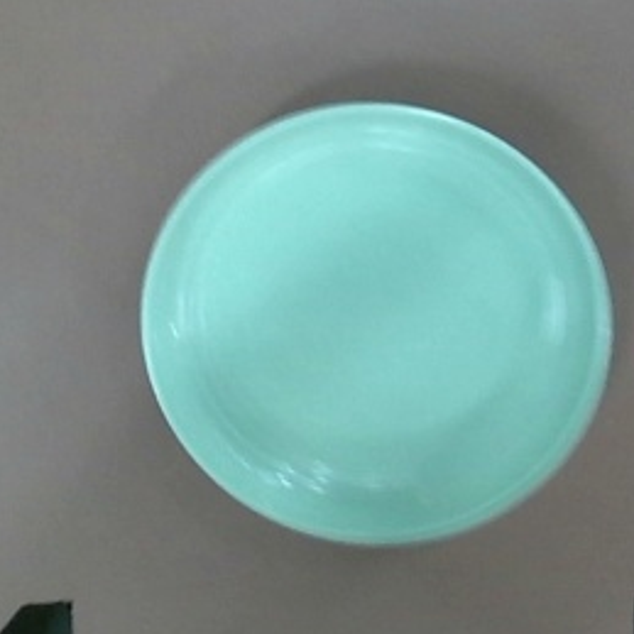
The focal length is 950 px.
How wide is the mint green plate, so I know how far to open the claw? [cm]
about 19.8cm
